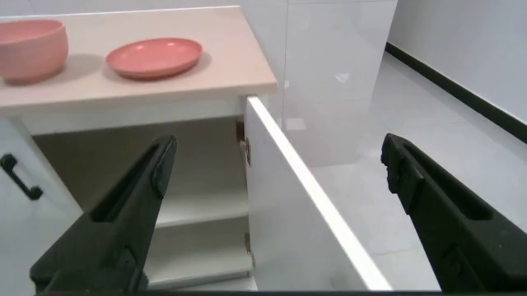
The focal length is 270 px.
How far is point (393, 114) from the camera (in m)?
1.486
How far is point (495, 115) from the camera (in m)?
1.387
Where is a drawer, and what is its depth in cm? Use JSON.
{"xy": [288, 223], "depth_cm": 36.2}
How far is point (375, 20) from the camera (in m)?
0.954
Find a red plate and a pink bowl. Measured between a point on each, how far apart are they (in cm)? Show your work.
Red plate: at (152, 58), depth ≈ 49.6 cm
Pink bowl: at (34, 39), depth ≈ 39.3 cm
Offset across the image ≈ 13.2 cm
Depth offset = 49.6 − 39.3 = 10.3 cm
Straight-line distance = √(offset across the image² + depth offset²) = √(13.2² + 10.3²) = 16.7 cm
